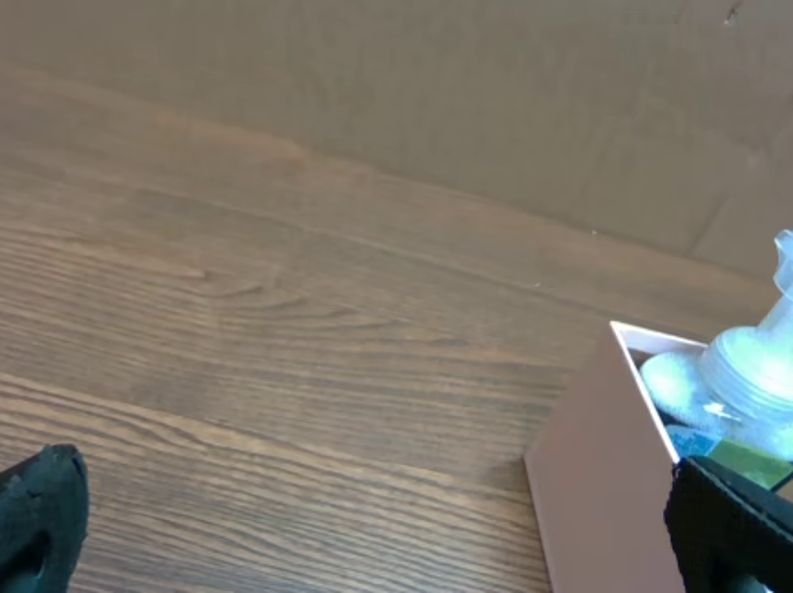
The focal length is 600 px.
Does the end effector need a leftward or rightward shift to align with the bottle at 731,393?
right

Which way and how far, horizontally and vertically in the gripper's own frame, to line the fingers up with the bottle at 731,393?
right: 14.4 centimeters; down: 8.1 centimeters

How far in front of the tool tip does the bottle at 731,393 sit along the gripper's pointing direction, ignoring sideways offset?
about 12.5 centimeters

